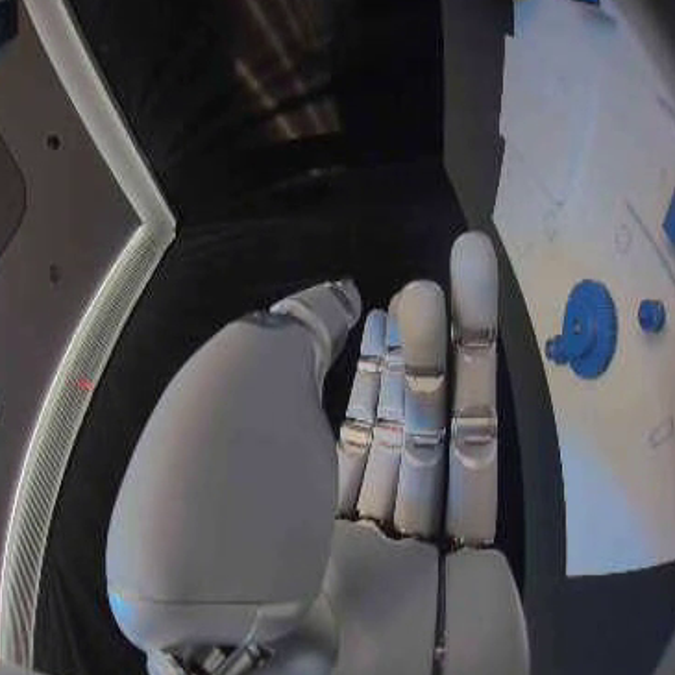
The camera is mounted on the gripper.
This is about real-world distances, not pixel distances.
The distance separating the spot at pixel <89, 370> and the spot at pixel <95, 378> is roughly 5.5 cm.
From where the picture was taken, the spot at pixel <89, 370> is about 108.1 cm away.
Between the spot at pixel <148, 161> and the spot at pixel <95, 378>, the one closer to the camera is the spot at pixel <95, 378>.
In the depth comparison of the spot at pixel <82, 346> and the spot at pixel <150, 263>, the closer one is the spot at pixel <82, 346>.
